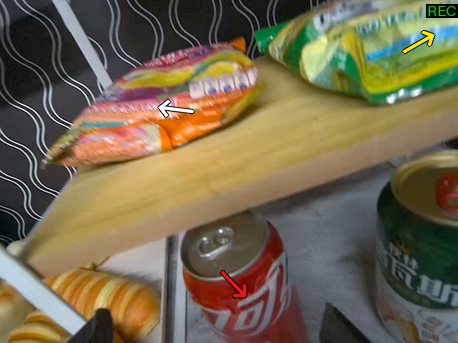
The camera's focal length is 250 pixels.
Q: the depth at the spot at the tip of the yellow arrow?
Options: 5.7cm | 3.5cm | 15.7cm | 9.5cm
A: 9.5cm
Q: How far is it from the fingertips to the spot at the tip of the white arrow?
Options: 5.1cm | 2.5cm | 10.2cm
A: 10.2cm
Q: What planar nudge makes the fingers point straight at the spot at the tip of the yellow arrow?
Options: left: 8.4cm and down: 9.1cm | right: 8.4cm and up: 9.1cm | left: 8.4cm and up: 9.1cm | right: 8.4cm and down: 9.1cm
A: right: 8.4cm and up: 9.1cm
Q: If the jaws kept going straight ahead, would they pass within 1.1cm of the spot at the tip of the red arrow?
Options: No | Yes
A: No
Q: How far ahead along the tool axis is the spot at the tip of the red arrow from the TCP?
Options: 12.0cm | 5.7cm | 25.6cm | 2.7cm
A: 2.7cm
